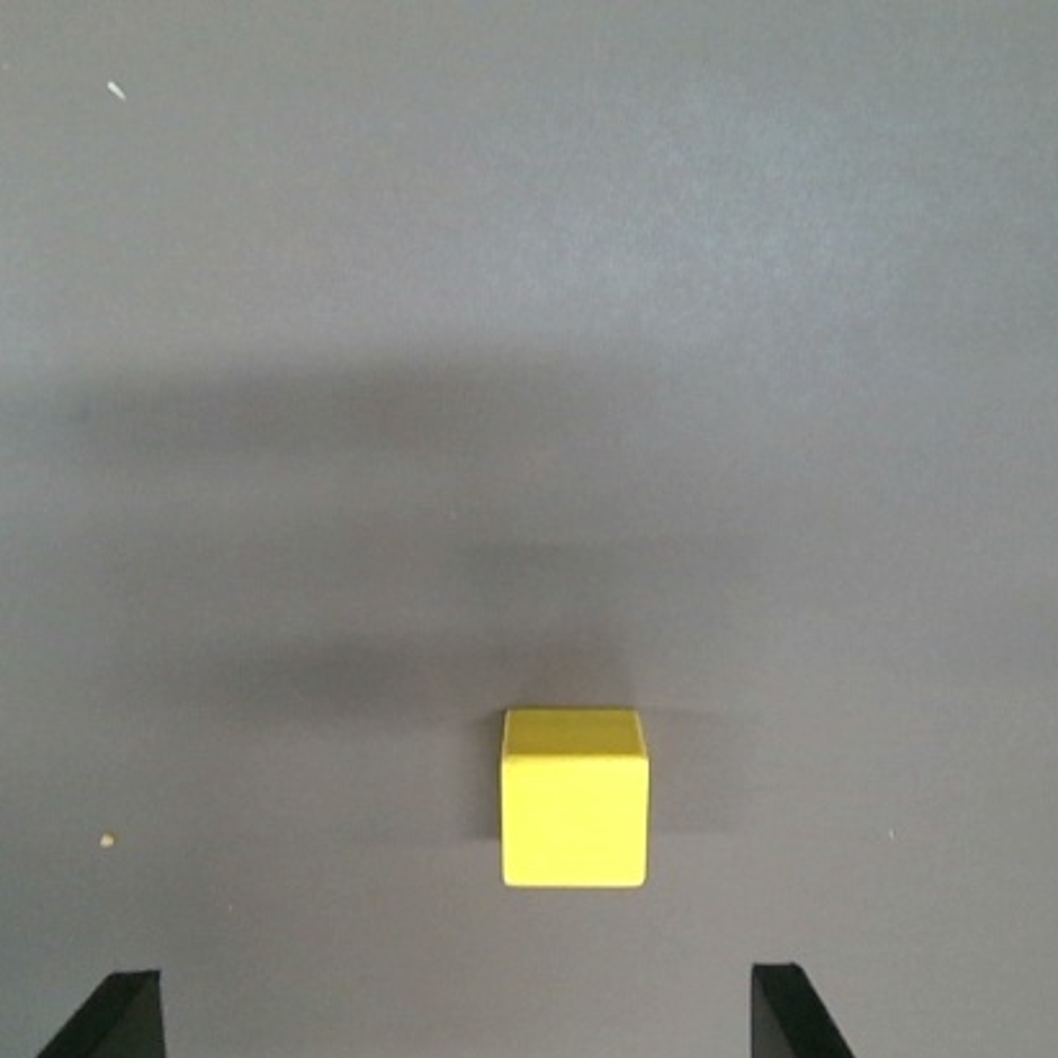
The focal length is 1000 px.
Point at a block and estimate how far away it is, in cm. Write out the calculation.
Position in the image: (575, 794)
Opposite edges: (575, 706), (575, 886)
Apparent span = 886 − 706 = 180 px
True span ≈ 6.6 cm
Distance from the camera = focal length × true span ÷ apparent span = 1000 × 6.6 ÷ 180 = 36.7 cm
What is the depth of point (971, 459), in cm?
35.0
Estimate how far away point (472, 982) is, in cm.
41.4
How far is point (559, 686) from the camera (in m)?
0.378
